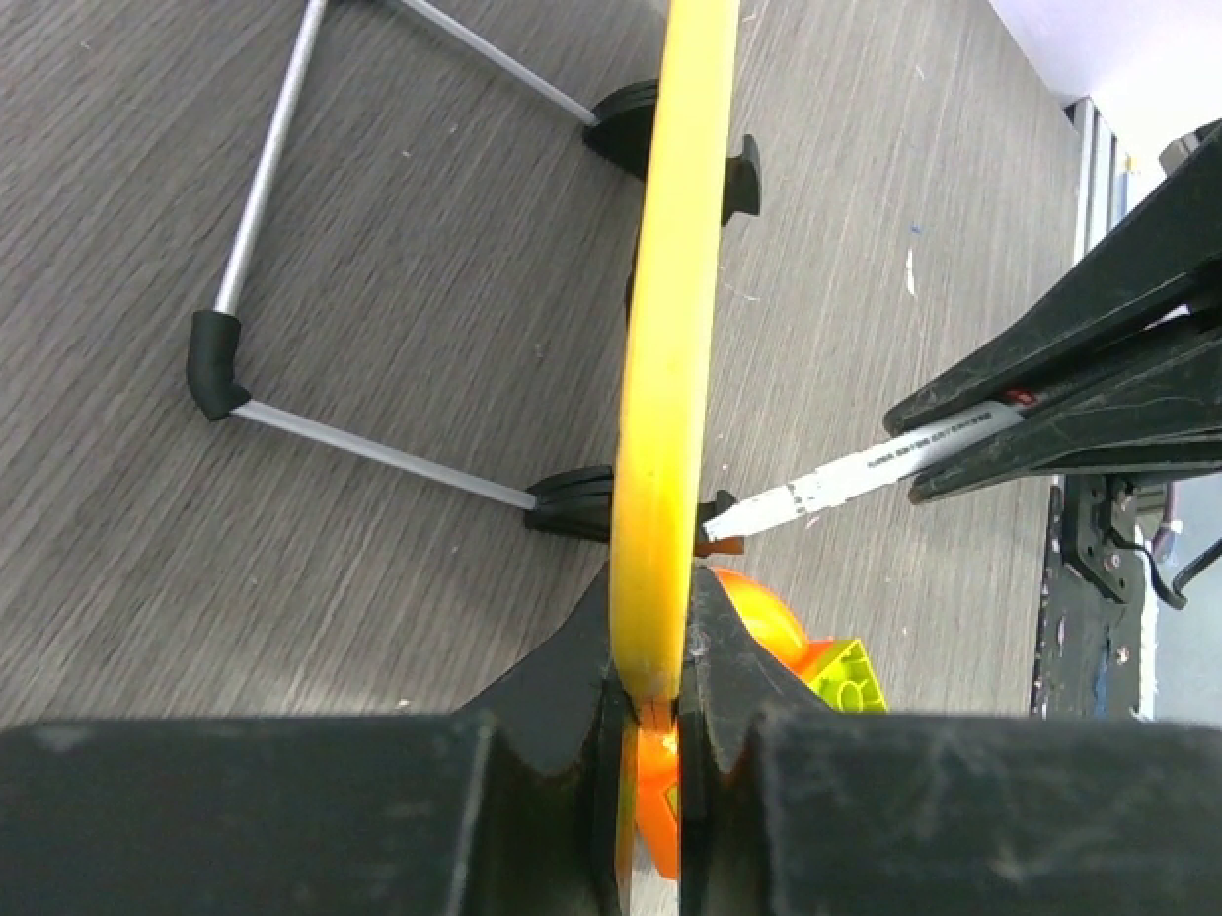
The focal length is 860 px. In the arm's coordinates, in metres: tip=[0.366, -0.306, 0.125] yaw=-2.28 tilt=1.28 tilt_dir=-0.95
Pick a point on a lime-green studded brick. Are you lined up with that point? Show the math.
Lime-green studded brick: at (838, 676)
Where the gripper would land if lowered vertically: (411, 646)
Error right in the picture ≈ 0.145 m
Error up in the picture ≈ 0.000 m
Picture right, in the arm's axes = (cos(yaw), sin(yaw)) = (cos(-2.28), sin(-2.28)) = (-0.651, -0.759)
Picture up, in the arm's axes = (-sin(yaw), cos(yaw)) = (0.759, -0.651)
Move = error right · picture right + error up · picture up = 0.145 · (-0.651, -0.759) + 0.000 · (0.759, -0.651) = (-0.094, -0.110) m
New position = tip + move = (0.366, -0.306) + (-0.094, -0.110) = (0.272, -0.416) m
Distance to move = √((-0.094)² + (-0.110)²) = 0.145 m
Lined up (within 0.02 m)? 0.145 ≥ 0.02, so no
